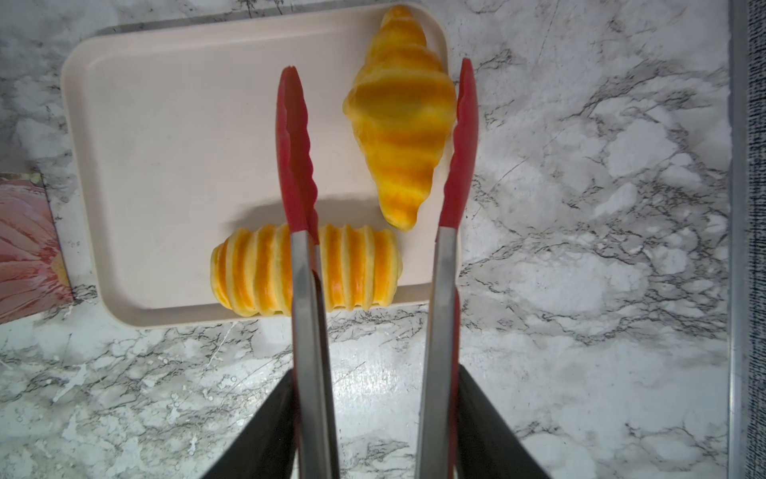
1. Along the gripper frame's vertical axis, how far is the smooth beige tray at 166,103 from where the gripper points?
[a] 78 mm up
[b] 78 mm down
a
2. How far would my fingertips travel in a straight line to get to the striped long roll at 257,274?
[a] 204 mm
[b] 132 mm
b
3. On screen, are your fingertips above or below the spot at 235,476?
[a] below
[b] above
b
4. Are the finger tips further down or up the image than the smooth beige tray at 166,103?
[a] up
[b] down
b
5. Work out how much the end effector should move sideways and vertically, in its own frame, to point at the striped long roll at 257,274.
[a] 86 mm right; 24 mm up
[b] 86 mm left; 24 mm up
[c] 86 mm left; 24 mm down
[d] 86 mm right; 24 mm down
c
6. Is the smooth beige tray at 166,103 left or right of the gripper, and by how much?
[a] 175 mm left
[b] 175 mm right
a
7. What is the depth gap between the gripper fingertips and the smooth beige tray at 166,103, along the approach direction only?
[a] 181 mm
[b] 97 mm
a
